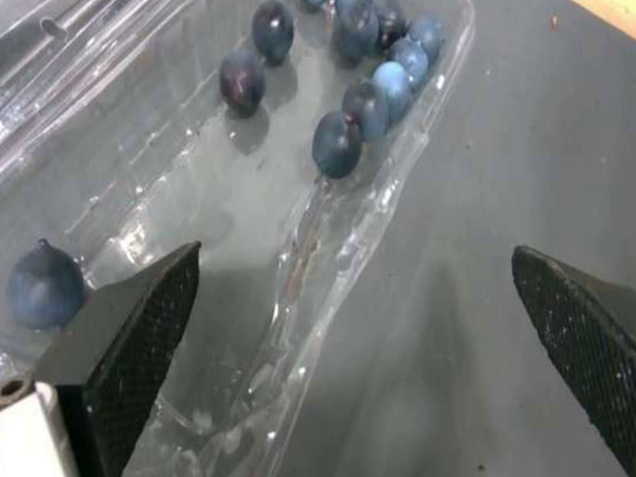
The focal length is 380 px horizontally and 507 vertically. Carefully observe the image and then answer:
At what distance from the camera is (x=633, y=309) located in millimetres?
83

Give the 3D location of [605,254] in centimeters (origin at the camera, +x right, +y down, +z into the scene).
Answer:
(13.2, 0.5, 16.8)

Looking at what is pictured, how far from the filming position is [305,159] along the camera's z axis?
162 millimetres

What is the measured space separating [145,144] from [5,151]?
4.9 centimetres

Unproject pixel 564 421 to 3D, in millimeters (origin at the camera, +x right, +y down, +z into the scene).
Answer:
(89, 50, 133)

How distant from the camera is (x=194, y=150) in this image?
0.155 m

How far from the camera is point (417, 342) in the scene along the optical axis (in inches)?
5.37

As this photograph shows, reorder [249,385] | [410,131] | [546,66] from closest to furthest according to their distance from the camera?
[249,385] < [410,131] < [546,66]

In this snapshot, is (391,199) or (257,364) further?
(391,199)

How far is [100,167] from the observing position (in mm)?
145

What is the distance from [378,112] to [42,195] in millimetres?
131

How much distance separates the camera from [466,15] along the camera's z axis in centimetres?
22.6

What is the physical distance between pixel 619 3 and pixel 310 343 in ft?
0.991

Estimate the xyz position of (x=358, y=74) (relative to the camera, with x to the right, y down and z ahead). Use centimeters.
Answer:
(2.1, -6.2, 18.9)

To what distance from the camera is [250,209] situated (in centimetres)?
14.8

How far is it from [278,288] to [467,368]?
72mm

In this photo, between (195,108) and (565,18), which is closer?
(195,108)

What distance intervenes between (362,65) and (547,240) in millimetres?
108

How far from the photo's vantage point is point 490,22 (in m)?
0.227

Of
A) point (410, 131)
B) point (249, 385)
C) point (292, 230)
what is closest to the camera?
point (249, 385)

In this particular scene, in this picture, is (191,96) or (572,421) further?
(191,96)

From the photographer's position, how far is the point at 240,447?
0.374 feet

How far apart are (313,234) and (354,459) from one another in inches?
2.47
